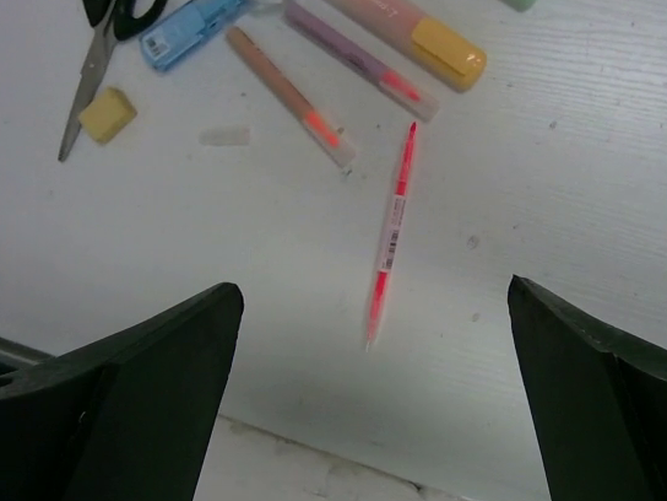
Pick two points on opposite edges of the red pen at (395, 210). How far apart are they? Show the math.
True span ≈ 14.4 cm
Edge pixels: (366, 349), (414, 123)
Span in the image = sqrt((414 - 366)^2 + (349 - 123)^2) = 231 px
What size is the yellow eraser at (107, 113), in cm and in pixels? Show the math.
True span ≈ 3.6 cm
Edge pixels: (87, 133), (126, 97)
Span in the image = sqrt((126 - 87)^2 + (133 - 97)^2) = 53 px
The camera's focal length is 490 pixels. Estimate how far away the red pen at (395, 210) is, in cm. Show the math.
Depth = focal length * true span / span in the image = 490 * 14.4 / 231 = 30.5 cm
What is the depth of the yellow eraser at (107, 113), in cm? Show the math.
Depth = focal length * true span / span in the image = 490 * 3.6 / 53 = 33.3 cm
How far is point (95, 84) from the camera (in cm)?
33.0
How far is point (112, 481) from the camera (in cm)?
8.1
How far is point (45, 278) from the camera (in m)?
0.347
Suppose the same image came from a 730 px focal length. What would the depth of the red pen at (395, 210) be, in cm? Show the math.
Depth = focal length * true span / span in the image = 730 * 14.4 / 231 = 45.5 cm
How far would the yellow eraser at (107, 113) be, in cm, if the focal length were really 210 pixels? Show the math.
Depth = focal length * true span / span in the image = 210 * 3.6 / 53 = 14.3 cm
